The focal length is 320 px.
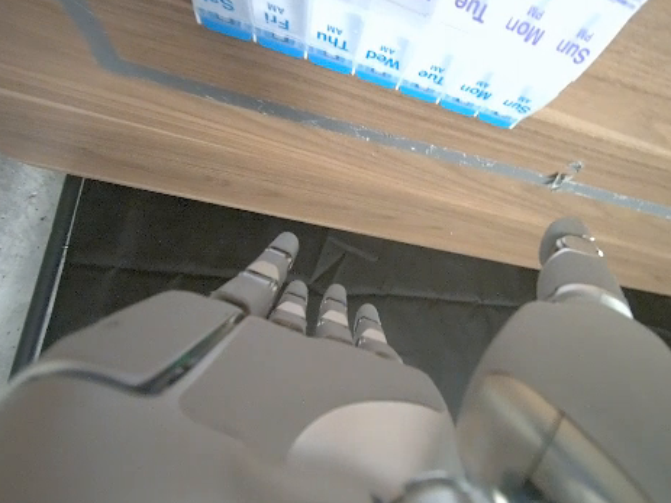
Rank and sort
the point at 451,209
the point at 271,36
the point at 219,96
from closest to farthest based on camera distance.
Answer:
the point at 271,36 < the point at 219,96 < the point at 451,209

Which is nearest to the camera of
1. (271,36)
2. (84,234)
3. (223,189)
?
(271,36)

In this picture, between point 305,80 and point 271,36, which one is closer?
point 271,36

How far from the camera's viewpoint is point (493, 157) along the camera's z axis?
29.8 centimetres

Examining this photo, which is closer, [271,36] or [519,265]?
[271,36]

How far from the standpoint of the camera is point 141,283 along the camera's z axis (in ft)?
1.677

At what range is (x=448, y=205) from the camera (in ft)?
1.320

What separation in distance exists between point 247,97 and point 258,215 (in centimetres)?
27.2

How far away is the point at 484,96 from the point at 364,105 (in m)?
0.099

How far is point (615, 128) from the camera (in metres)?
0.234

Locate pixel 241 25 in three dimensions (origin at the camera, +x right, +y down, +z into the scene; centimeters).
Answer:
(-5.2, -12.0, 20.0)

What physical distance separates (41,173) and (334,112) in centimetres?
47.8

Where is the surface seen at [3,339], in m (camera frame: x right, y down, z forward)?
(-0.429, 0.109, 0.488)

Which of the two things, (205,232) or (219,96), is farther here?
(205,232)

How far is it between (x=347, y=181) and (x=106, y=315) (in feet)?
1.258

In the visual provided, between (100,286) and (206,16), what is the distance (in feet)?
1.418

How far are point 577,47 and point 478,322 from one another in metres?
0.459

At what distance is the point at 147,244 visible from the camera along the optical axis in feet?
1.723

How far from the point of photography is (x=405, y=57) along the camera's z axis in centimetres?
19.1

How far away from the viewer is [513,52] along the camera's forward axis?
17.1 centimetres

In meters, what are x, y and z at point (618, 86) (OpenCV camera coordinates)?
(0.197, -0.107, 0.201)

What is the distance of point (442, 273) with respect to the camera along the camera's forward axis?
557 mm

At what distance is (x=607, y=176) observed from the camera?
11.39 inches
